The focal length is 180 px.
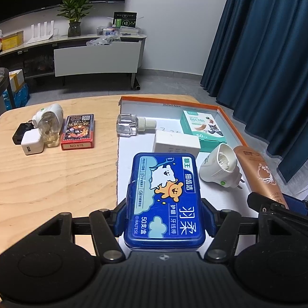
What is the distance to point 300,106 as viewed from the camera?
74.7cm

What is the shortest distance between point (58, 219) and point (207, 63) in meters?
1.838

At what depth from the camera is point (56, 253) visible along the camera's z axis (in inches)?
2.11

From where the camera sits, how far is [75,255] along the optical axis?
5.5cm

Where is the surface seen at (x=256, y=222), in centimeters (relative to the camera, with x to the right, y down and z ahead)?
(5.8, 3.9, 8.4)

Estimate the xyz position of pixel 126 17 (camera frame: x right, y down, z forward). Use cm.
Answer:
(-25.2, -113.7, 113.8)

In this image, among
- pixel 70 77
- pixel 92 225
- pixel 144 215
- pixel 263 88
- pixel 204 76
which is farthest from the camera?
pixel 204 76

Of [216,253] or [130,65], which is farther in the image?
[130,65]

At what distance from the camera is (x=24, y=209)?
7.65 inches

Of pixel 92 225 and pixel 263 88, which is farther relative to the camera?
pixel 263 88

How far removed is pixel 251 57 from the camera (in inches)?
42.58

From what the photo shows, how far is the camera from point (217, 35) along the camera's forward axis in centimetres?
130.0

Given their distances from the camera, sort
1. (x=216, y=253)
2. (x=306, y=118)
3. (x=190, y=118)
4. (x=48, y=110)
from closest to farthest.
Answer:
(x=216, y=253), (x=48, y=110), (x=190, y=118), (x=306, y=118)

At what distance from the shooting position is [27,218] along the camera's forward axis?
18.6 cm

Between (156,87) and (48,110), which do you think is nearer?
(48,110)

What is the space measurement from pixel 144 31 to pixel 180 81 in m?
0.639

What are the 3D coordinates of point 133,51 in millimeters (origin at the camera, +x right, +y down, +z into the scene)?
(-148, -702, 1068)

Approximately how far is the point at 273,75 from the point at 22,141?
50.55 inches

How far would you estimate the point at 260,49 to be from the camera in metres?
0.945

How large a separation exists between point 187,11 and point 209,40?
38.4cm

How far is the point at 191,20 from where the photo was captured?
1.292 metres

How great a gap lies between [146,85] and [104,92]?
39.0cm

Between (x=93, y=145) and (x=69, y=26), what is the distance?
51.00 inches
